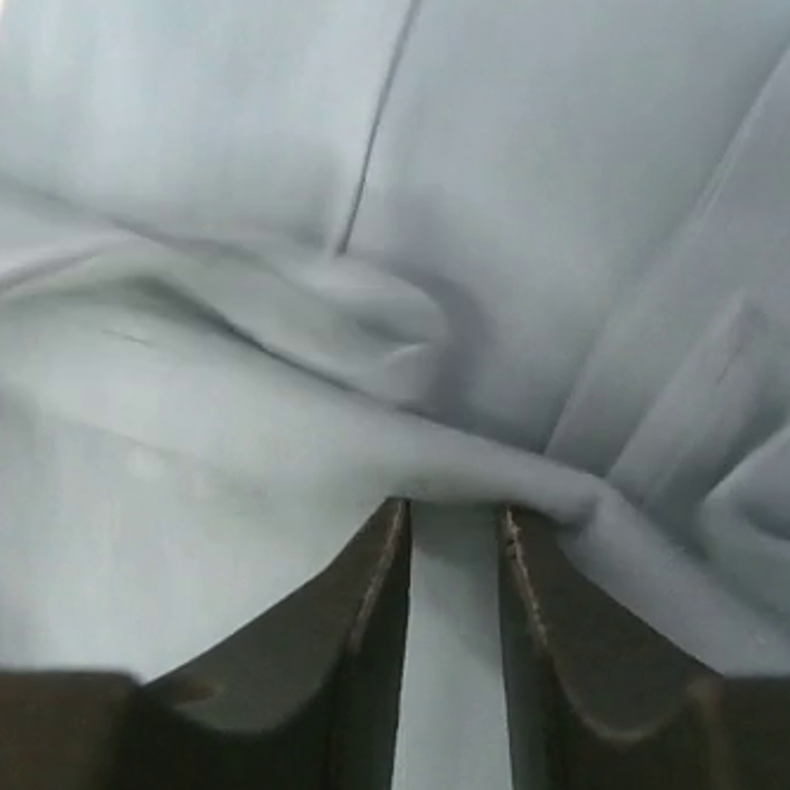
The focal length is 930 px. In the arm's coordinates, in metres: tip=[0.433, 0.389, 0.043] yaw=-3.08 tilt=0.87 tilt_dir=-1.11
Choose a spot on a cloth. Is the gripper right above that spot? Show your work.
Cloth: pixel (720, 199)
Where the gripper would land: (468, 510)
Error right in the image: about 0.038 m
Error up in the image: about 0.051 m
Image right, in the arm's axes = (cos(yaw), sin(yaw)) = (cos(-3.08), sin(-3.08)) = (-0.998, -0.062)
Image up, in the arm's axes = (-sin(yaw), cos(yaw)) = (0.062, -0.998)
Move = error right * image right + error up * image up = 0.038 * (-0.998, -0.062) + 0.051 * (0.062, -0.998) = (-0.035, -0.053) m
Target = tip + move = (0.433, 0.389) + (-0.035, -0.053) = (0.398, 0.336) m
Length of the move = sqrt((-0.035)^2 + (-0.053)^2) = 0.064 m
Lined up (within 0.02 m)? 0.064 >= 0.02, so no
